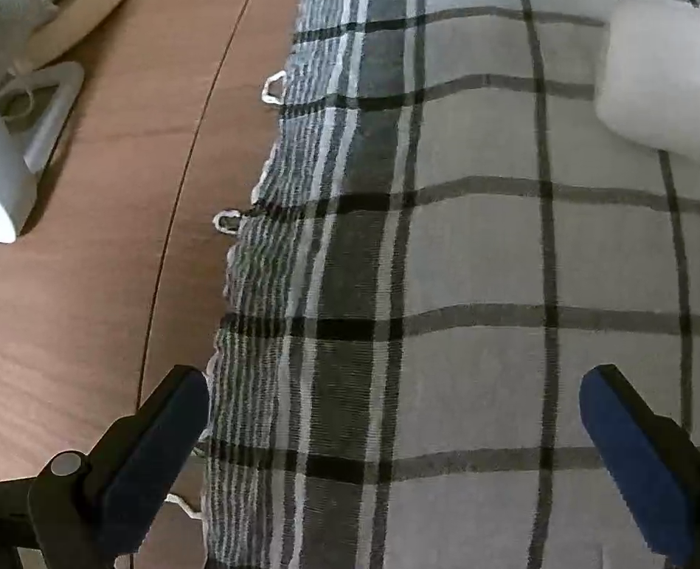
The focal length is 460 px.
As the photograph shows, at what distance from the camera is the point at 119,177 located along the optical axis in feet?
0.762

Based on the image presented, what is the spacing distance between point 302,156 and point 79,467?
164 mm

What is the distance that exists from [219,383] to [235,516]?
0.189ft

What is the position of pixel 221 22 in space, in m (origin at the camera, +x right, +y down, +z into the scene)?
(-0.088, -0.167, 0.252)

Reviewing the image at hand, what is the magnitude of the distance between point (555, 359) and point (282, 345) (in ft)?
0.350

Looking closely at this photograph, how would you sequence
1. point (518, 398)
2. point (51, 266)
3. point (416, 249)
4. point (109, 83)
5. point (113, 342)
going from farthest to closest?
point (109, 83)
point (51, 266)
point (113, 342)
point (416, 249)
point (518, 398)

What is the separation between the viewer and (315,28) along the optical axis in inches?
8.85

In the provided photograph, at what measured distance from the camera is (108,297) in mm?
212

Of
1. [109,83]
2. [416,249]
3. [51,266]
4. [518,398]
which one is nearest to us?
[518,398]

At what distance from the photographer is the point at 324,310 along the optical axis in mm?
181

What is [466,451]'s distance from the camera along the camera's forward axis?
0.511 feet

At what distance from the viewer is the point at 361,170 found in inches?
7.61

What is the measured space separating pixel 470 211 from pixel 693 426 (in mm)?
131

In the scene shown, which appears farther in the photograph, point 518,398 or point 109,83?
point 109,83

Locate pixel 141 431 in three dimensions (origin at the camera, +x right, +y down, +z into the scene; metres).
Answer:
(-0.043, 0.031, 0.083)

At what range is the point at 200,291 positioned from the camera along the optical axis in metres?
0.200

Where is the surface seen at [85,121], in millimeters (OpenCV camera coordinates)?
(-182, -104, 255)

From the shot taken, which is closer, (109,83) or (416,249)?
(416,249)

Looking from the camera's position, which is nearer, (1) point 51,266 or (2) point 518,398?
(2) point 518,398

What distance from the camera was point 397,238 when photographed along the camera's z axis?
0.182 metres

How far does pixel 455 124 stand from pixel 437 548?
0.178m

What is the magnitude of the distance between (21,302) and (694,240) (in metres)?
0.362

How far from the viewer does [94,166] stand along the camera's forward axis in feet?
0.788
